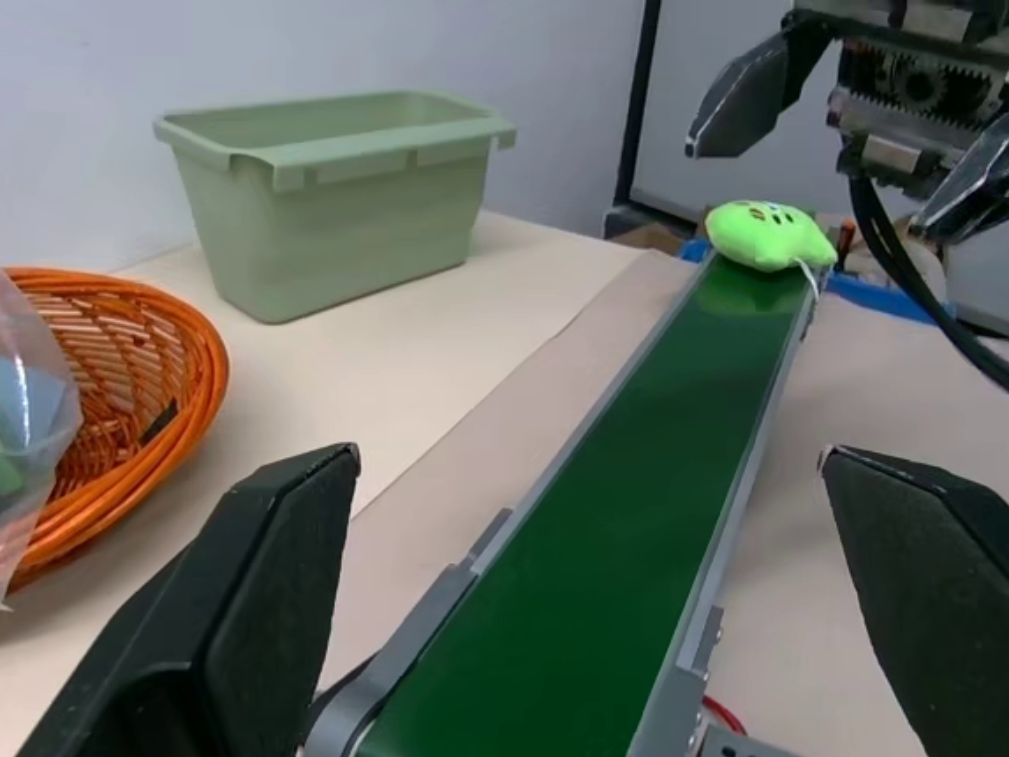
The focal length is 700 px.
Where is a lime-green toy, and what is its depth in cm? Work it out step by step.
Location: (770, 235)
Edge pixels: (709, 209), (834, 267)
Apparent size = √((834 − 709)² + (267 − 209)²) = 138 px
Real size ≈ 12.4 cm
Distance from the camera = focal length × real size ÷ apparent size = 700 × 12.4 ÷ 138 = 62.9 cm
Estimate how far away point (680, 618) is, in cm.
27.0
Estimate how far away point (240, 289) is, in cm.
56.9
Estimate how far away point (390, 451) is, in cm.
44.5
